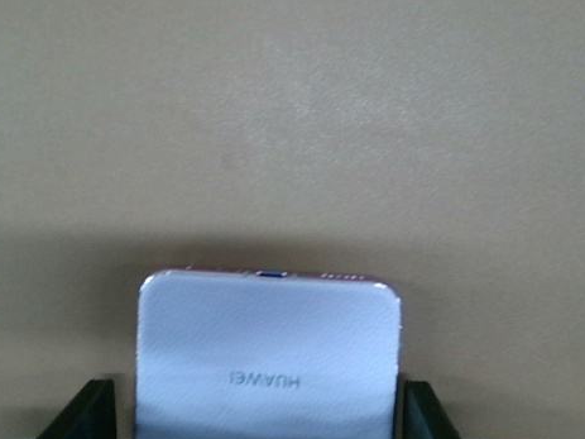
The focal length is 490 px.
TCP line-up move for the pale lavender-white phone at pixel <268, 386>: right 0.004 m / up 0.015 m
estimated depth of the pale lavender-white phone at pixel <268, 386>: 0.136 m
